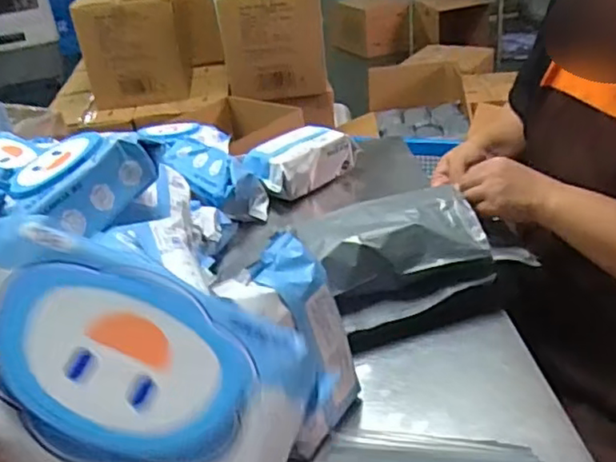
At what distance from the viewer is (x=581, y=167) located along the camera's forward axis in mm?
773

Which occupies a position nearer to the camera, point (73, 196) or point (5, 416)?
point (5, 416)

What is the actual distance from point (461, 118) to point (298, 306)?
1.713 meters

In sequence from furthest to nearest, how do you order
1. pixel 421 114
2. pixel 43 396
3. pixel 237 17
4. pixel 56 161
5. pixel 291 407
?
1. pixel 421 114
2. pixel 237 17
3. pixel 56 161
4. pixel 291 407
5. pixel 43 396

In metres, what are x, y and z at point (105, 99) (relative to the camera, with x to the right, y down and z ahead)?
(-0.674, -0.437, 2.068)

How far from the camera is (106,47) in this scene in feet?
6.530

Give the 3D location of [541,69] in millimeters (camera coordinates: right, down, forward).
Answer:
(315, -219, 840)

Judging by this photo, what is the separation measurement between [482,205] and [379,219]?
0.125 meters

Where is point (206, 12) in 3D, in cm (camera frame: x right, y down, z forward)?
(-34.7, -75.0, 213.4)

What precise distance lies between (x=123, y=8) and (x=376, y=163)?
128.8cm

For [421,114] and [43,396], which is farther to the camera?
[421,114]

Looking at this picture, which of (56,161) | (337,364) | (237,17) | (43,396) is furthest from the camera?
(237,17)

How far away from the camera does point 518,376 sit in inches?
24.72

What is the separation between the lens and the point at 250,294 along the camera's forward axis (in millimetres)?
517

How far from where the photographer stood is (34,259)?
0.956 feet

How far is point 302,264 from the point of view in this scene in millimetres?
558

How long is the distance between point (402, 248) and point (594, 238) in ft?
0.688

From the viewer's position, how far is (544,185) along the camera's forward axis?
2.342 ft

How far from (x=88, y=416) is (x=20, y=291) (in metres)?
0.066

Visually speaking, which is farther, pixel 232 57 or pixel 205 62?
pixel 205 62

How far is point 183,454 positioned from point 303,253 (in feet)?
1.012

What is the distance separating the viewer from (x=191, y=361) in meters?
0.285

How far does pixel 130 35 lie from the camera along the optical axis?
6.572ft
